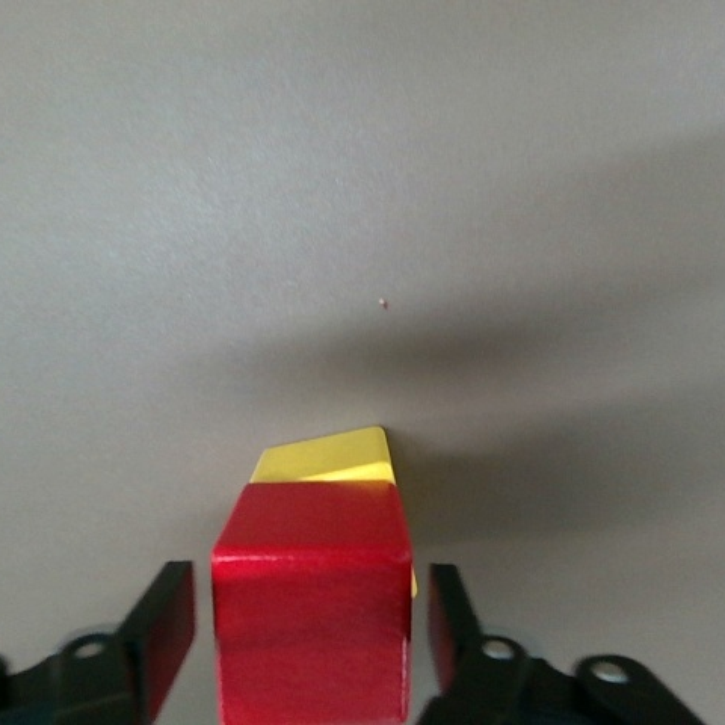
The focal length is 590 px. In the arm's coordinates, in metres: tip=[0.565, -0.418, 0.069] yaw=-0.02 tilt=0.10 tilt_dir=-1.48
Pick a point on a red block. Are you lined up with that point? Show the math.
Red block: at (310, 558)
Spot straight below the gripper: (310, 590)
Gap right in the picture ≈ 0.002 m
Gap up in the picture ≈ 0.021 m
Picture right, in the arm's axes = (cos(yaw), sin(yaw)) = (cos(-0.02), sin(-0.02)) = (1.000, -0.020)
Picture up, in the arm's axes = (-sin(yaw), cos(yaw)) = (0.020, 1.000)
Move = gap right × picture right + gap up × picture up = 0.002 × (1.000, -0.020) + 0.021 × (0.020, 1.000) = (0.002, 0.021) m
Target = tip + move = (0.565, -0.418) + (0.002, 0.021) = (0.567, -0.397) m
Distance to move = √(0.002² + 0.021²) = 0.021 m
Lined up (within 0.02 m)? 0.021 ≥ 0.02, so no
